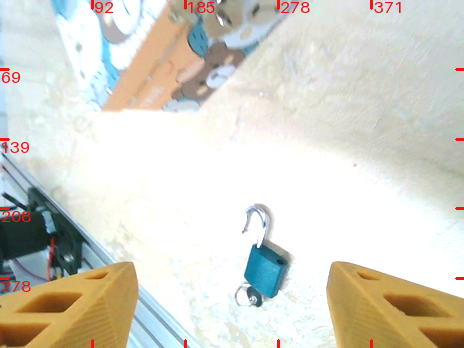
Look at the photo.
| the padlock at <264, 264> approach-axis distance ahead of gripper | 61 mm |
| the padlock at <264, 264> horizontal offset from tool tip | Right: 20 mm |
